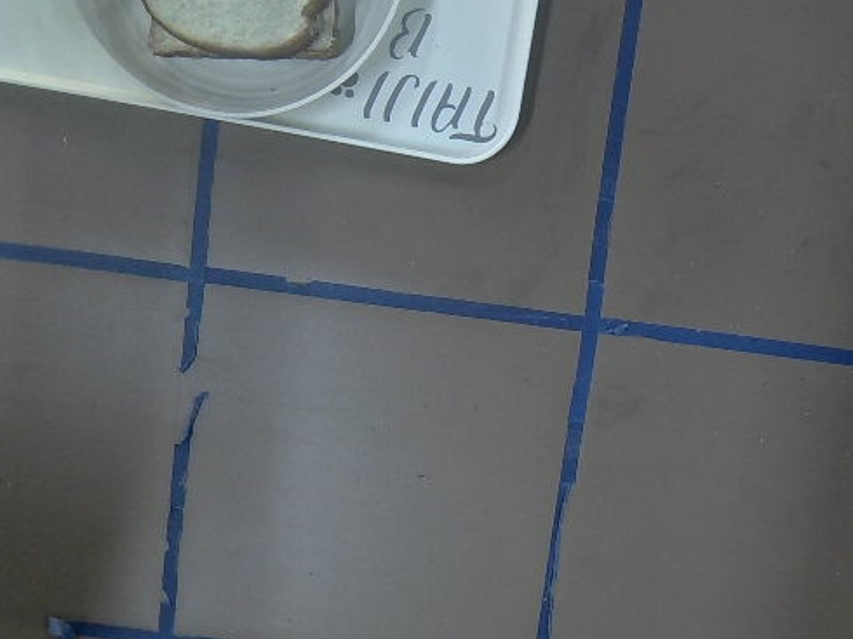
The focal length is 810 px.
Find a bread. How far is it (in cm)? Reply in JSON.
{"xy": [225, 7], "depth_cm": 44.2}
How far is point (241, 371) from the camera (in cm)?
50.0
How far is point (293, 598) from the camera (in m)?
0.52
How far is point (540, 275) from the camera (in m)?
0.50
